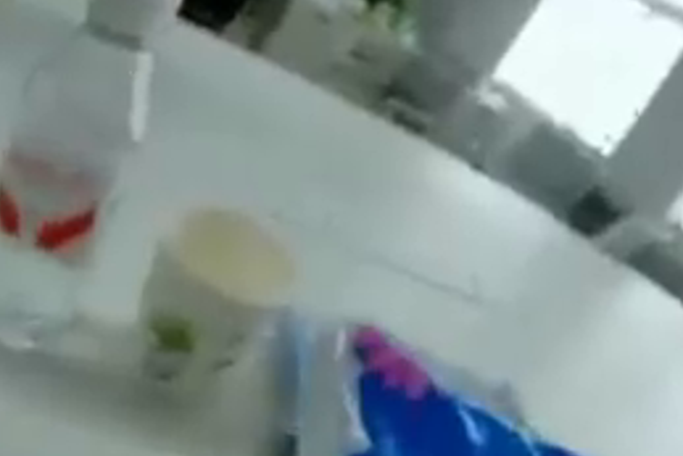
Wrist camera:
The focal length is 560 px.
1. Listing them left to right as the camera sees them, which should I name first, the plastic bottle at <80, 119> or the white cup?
The plastic bottle
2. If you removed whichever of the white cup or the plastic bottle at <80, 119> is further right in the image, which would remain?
The plastic bottle
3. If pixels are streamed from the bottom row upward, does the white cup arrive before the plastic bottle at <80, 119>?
Yes
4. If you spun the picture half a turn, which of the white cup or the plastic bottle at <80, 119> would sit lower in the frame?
The plastic bottle
